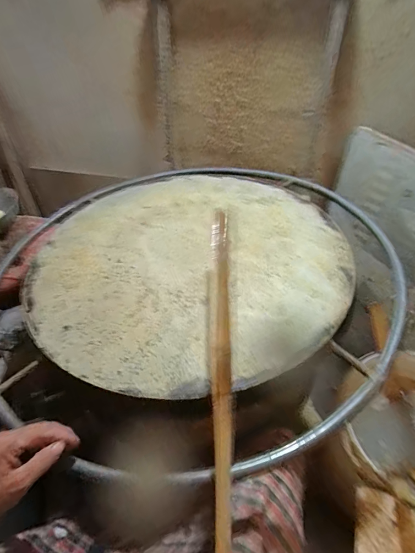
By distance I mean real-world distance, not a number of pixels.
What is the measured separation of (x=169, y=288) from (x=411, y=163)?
65.4 cm

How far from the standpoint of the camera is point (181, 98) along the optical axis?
38.58 inches

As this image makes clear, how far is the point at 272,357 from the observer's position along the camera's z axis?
49.9 centimetres

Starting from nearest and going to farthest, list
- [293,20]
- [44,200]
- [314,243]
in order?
[314,243]
[293,20]
[44,200]

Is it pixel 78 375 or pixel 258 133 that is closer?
pixel 78 375

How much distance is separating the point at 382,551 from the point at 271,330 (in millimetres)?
342

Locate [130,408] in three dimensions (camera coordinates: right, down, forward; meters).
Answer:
(-0.185, 0.316, 0.797)

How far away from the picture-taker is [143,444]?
78.6cm

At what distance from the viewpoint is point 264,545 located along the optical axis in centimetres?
42.6

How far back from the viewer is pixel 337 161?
100.5 centimetres

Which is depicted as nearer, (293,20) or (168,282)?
(168,282)

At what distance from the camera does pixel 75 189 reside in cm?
139.3

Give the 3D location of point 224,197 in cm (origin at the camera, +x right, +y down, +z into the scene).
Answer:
(4.3, -19.5, 81.6)

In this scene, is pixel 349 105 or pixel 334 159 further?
pixel 334 159

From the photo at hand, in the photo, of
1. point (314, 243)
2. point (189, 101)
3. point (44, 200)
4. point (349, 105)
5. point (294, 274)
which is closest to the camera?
point (294, 274)

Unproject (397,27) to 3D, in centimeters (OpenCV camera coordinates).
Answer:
(43.9, -57.5, 76.9)

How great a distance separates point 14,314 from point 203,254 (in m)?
0.529

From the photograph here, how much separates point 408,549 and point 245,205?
668 millimetres

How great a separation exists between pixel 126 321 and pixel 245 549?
0.350 meters

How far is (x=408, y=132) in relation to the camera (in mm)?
855

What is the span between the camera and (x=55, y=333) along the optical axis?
0.551 metres

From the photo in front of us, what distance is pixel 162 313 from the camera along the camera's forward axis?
0.569 metres

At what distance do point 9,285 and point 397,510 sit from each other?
95.2 centimetres
